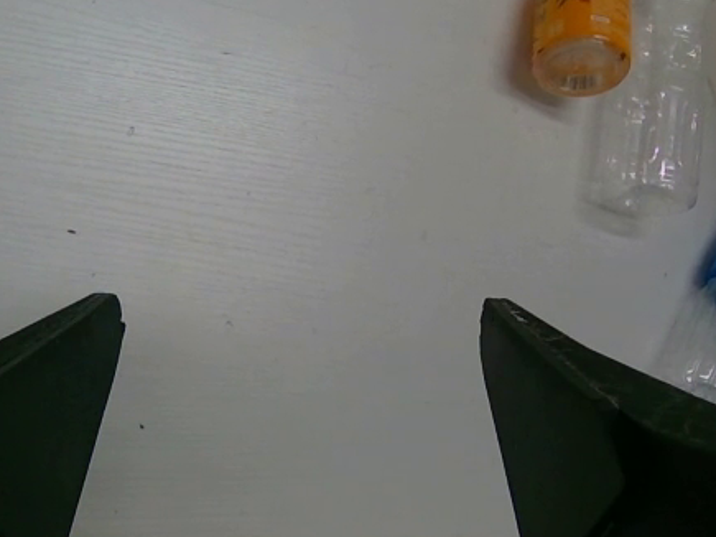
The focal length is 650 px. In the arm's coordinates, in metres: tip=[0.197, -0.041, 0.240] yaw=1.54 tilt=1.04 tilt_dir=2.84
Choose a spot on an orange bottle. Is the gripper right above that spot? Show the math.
Orange bottle: pixel (583, 27)
Going straight down, the gripper lands at: (146, 304)
Gap right in the picture ≈ 0.256 m
Gap up in the picture ≈ 0.175 m
Picture right, in the arm's axes = (cos(yaw), sin(yaw)) = (cos(1.54), sin(1.54)) = (0.031, 1.000)
Picture up, in the arm's axes = (-sin(yaw), cos(yaw)) = (-1.000, 0.031)
Move = gap right × picture right + gap up × picture up = 0.256 × (0.031, 1.000) + 0.175 × (-1.000, 0.031) = (-0.167, 0.261) m
New position = tip + move = (0.197, -0.041) + (-0.167, 0.261) = (0.030, 0.220) m
Length of the move = √((-0.167)² + 0.261²) = 0.310 m
Lined up (within 0.02 m)? 0.310 ≥ 0.02, so no
